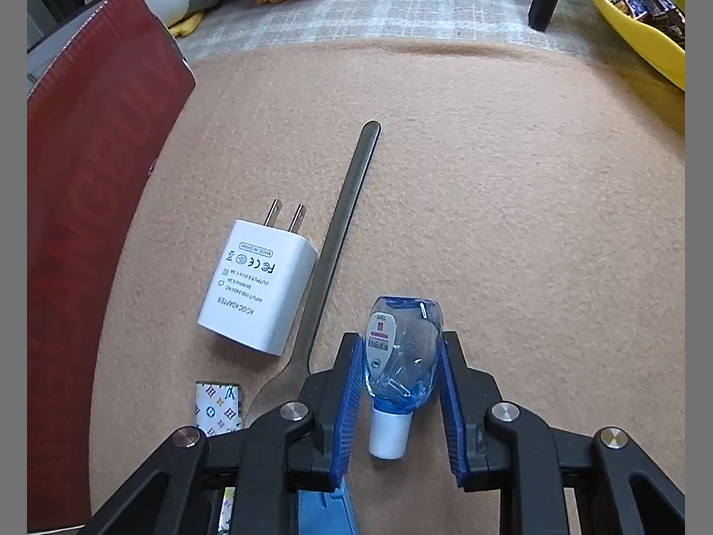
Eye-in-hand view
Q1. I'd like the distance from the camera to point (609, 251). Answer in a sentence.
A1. In this image, the depth of point (609, 251) is roughly 130 millimetres.

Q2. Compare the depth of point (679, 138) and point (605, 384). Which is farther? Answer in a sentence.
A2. Between point (679, 138) and point (605, 384), the more distant from the lens is point (679, 138).

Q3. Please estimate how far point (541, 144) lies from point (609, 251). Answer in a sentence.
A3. The distance of point (541, 144) from point (609, 251) is about 63 millimetres.

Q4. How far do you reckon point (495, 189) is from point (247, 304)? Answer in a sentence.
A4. A straight line from point (495, 189) to point (247, 304) would be 116 millimetres long.

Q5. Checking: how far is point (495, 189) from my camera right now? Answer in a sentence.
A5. Along the camera's viewing axis, point (495, 189) is 151 millimetres out.

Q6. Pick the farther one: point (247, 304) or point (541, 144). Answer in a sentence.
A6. In this photo, of point (247, 304) and point (541, 144), the more distant one is point (541, 144).

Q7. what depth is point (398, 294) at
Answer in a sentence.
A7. The range from the camera to point (398, 294) is 144 millimetres.

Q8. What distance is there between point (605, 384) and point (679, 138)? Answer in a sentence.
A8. From point (605, 384) to point (679, 138) it is 156 millimetres.

